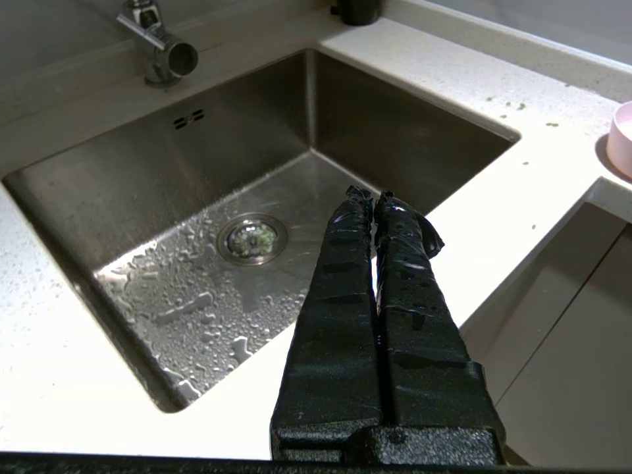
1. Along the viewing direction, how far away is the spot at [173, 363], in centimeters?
approx. 58.6 centimeters
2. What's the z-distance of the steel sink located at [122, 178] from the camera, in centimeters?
approx. 63.3 centimeters
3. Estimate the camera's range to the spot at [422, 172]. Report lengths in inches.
approx. 27.4 inches
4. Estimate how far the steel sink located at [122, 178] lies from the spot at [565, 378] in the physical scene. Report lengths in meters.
approx. 0.787 meters
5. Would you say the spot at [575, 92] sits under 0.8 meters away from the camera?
yes
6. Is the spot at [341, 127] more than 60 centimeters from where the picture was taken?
yes
